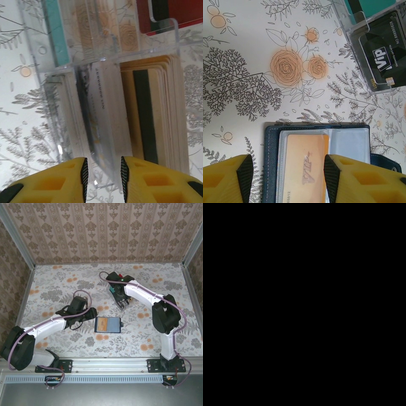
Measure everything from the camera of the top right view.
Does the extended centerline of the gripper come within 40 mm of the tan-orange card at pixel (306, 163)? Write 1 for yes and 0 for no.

0

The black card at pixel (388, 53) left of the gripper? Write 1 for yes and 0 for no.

0

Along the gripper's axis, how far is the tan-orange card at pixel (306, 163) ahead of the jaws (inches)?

About 2.3 in along the axis.

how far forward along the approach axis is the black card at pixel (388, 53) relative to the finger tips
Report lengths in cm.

15.0 cm forward.

